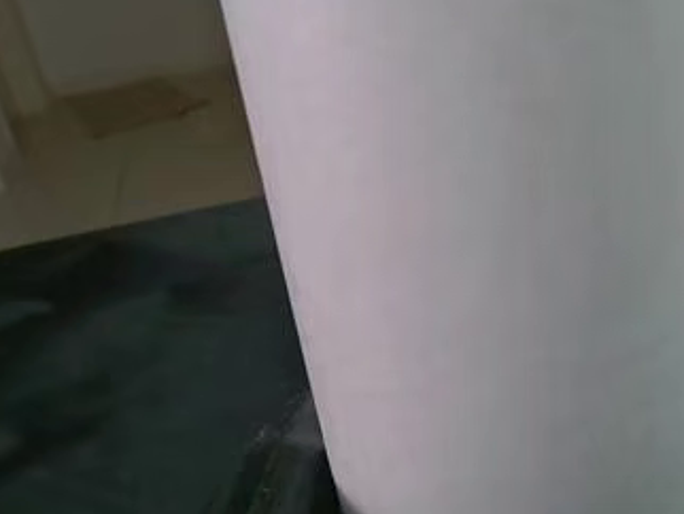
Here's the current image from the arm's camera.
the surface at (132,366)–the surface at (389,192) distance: 34cm.
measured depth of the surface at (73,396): 37cm.
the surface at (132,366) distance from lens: 38cm.
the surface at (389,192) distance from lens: 6cm.
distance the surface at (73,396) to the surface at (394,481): 33cm.
